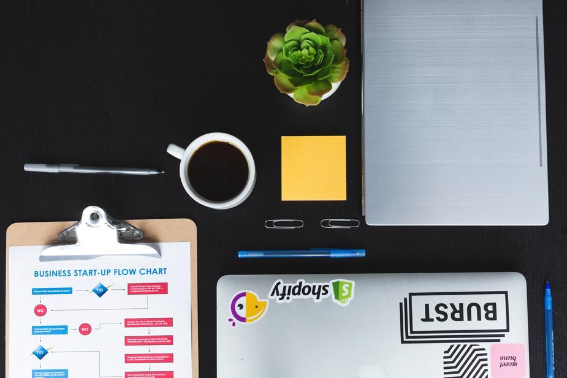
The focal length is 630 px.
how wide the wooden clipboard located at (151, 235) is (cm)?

22.6 cm wide.

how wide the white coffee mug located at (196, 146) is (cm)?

8.3 cm wide.

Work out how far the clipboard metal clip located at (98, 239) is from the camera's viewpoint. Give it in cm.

The camera is 73.7 cm from the clipboard metal clip located at (98, 239).

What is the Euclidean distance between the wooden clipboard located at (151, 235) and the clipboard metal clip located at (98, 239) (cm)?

It comes to 6.1 cm.

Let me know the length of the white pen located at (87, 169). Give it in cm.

16.4 cm or so.

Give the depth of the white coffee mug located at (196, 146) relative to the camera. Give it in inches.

Looks like 27.6 in.

